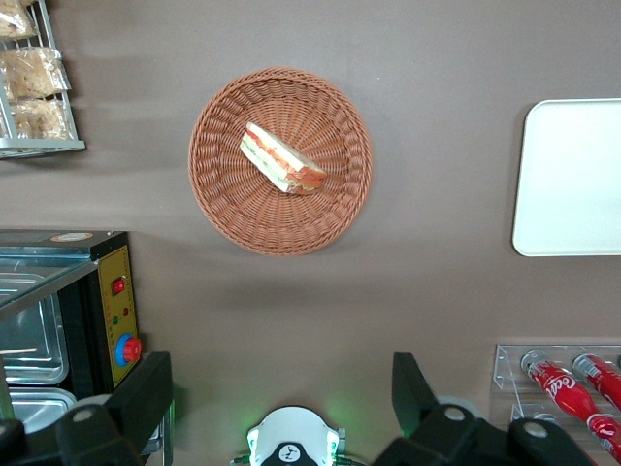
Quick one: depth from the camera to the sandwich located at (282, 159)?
54 cm
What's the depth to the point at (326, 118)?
61 cm
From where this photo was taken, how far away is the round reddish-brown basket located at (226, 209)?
64 cm
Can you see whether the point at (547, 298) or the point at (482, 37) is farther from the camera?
The point at (547, 298)
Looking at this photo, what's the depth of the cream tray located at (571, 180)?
64 cm
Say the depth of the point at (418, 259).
69 cm
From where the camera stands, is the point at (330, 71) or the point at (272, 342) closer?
The point at (330, 71)
